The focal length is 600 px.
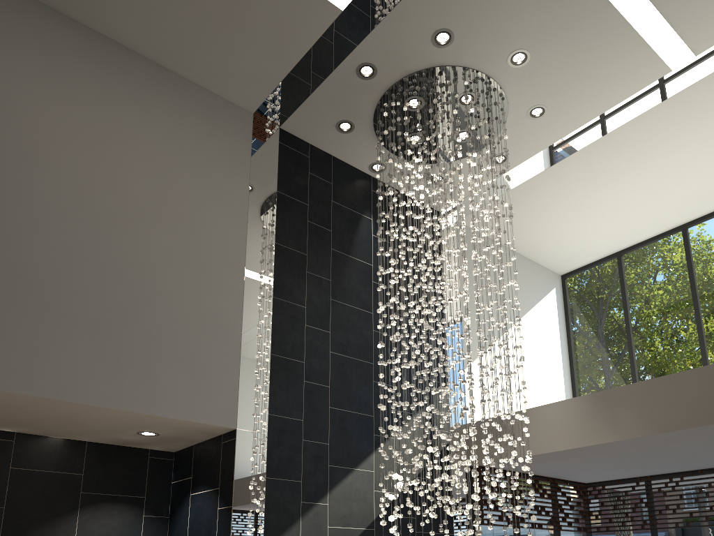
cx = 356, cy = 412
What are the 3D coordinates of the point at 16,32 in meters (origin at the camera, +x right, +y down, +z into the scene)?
(-2.56, -2.85, 4.52)

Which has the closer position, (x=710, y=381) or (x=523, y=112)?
(x=710, y=381)

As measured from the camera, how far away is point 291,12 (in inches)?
188

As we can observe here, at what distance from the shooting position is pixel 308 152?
20.3 ft

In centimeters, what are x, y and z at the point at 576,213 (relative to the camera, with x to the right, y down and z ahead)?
(272, -247, 745)

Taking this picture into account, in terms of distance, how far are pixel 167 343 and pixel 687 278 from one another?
6.40 metres

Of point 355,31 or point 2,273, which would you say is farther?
point 355,31

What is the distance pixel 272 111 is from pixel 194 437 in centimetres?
322

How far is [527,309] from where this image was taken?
823cm

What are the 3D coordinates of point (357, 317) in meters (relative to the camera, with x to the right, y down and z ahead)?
(0.00, -0.97, 6.16)

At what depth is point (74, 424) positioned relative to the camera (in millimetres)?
4881

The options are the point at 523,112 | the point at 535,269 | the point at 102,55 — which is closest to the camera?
the point at 102,55

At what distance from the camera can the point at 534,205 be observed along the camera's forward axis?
729 centimetres

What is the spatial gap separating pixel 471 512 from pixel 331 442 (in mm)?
2014

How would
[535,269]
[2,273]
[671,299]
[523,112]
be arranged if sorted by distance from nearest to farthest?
[2,273], [523,112], [671,299], [535,269]

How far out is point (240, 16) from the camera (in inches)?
189

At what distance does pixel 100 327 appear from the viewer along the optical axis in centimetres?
447

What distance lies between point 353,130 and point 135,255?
2.67 metres

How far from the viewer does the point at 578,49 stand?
5.11 m

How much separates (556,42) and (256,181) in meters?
2.85

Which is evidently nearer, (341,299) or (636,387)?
(636,387)

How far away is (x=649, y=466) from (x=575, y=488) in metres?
1.27

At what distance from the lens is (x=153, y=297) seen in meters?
4.79
